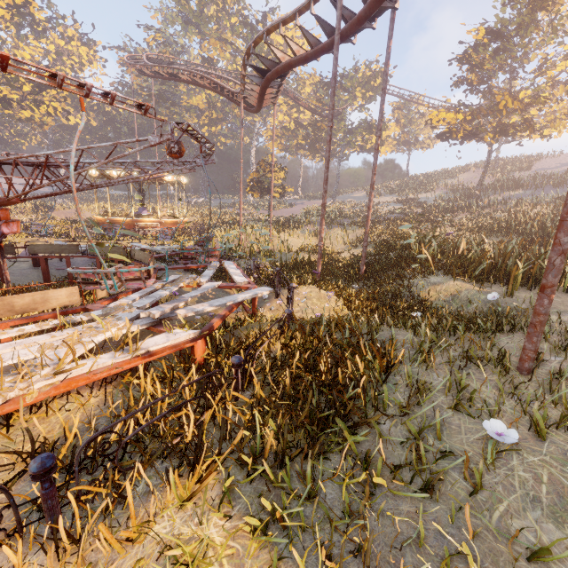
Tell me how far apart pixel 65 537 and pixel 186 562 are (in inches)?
33.7

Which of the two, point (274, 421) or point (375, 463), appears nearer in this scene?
point (375, 463)

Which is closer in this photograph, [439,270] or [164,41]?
[439,270]

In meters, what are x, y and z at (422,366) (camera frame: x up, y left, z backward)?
(-1.17, -1.94, -4.00)

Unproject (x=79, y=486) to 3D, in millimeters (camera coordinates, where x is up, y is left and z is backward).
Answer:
(-1661, 1676, -2326)

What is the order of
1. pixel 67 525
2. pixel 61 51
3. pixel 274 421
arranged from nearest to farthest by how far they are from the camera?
pixel 67 525 < pixel 274 421 < pixel 61 51

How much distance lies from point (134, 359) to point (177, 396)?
0.72 meters

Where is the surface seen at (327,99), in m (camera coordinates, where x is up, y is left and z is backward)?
(27.76, -6.62, -42.81)

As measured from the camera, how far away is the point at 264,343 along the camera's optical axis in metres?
4.53

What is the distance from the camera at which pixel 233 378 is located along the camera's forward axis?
370 cm

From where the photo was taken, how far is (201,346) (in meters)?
4.37

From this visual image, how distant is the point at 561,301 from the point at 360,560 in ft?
29.2

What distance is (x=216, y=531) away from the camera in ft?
7.16

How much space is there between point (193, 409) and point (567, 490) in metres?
3.76

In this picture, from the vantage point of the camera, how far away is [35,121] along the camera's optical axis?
4366 cm

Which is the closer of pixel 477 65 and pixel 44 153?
pixel 44 153

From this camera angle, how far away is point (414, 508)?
2285mm

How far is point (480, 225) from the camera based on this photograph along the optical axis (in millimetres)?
20281

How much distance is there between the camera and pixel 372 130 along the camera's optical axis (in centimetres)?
4291

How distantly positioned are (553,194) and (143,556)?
3555cm

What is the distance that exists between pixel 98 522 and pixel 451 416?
348cm

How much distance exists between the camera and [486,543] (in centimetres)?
205

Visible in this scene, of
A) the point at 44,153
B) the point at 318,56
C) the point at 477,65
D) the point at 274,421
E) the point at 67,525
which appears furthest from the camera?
the point at 477,65
